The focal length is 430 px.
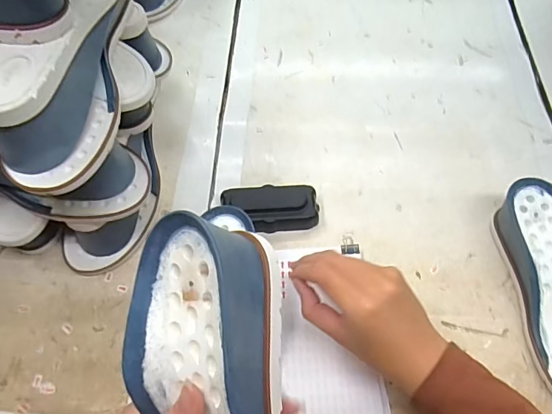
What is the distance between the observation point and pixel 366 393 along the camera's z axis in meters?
0.390

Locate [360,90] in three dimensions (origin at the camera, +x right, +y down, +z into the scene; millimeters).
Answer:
(117, -159, 594)

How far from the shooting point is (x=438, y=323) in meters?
0.431

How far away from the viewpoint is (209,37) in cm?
65.0

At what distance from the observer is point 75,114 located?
0.351 m

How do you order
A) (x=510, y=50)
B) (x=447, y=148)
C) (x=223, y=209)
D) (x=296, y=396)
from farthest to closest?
(x=510, y=50)
(x=447, y=148)
(x=223, y=209)
(x=296, y=396)

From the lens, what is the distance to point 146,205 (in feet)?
1.632

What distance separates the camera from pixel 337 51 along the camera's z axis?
0.633m

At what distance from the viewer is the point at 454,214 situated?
492mm

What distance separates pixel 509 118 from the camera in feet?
1.859

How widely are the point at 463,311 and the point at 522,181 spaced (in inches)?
5.85

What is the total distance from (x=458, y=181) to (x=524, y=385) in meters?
0.226

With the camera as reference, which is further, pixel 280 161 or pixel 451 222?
pixel 280 161

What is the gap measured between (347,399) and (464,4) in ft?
2.045

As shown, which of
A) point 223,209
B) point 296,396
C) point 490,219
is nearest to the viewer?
point 296,396

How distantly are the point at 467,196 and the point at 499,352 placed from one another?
175mm

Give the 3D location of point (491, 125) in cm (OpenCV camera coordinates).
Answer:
(27.9, -10.6, 55.9)

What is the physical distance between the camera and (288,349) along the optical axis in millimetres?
413

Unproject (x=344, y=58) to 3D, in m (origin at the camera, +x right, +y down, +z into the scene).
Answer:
(0.099, -0.215, 0.626)

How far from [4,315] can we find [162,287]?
0.298 meters

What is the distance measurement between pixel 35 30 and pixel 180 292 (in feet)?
0.755

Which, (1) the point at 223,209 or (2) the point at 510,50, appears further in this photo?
(2) the point at 510,50

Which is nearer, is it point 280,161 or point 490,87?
point 280,161
